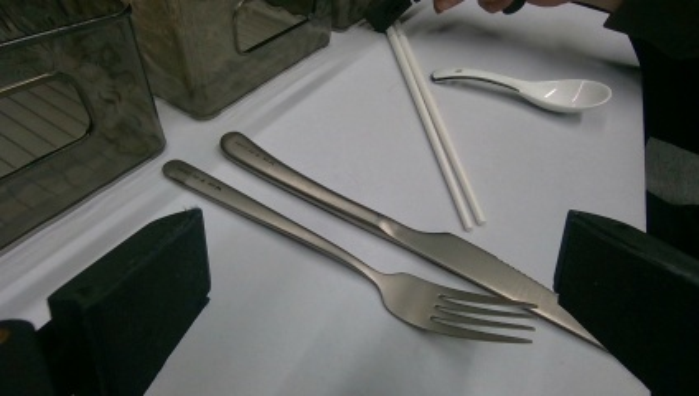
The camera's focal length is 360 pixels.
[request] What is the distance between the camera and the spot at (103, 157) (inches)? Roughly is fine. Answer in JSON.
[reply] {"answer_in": 7}
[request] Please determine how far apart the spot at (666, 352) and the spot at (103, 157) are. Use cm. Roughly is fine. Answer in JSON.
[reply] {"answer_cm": 21}
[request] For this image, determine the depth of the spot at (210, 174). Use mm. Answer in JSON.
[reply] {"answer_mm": 199}
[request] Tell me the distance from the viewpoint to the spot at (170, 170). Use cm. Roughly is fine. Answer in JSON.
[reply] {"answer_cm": 19}
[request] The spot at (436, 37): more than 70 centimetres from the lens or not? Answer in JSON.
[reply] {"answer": false}
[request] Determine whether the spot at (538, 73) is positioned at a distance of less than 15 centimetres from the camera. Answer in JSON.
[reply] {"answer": false}
